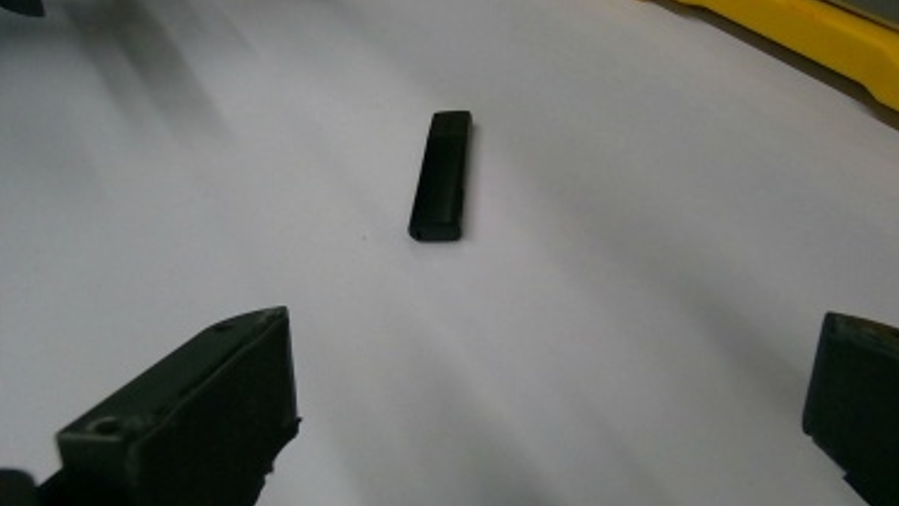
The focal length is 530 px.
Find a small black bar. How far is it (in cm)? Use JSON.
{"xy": [435, 227], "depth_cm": 18.0}
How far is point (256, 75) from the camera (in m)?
0.26
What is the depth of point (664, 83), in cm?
22.1
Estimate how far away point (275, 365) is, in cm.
7.9
